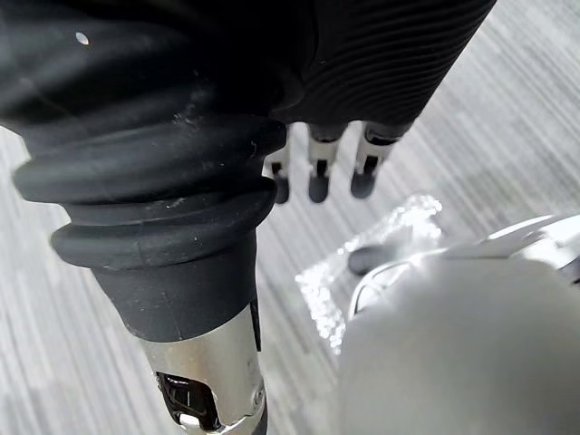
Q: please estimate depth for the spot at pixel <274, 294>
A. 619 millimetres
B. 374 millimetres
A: A
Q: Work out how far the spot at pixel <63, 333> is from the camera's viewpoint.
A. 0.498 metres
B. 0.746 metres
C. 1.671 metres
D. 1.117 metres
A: B
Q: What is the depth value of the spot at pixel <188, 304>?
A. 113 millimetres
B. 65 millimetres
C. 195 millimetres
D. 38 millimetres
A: B
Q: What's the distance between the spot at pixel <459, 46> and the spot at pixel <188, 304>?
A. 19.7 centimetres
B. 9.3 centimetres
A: B
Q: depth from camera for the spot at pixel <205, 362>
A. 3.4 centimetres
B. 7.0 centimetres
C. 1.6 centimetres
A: B
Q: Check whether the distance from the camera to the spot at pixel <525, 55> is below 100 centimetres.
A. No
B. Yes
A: B
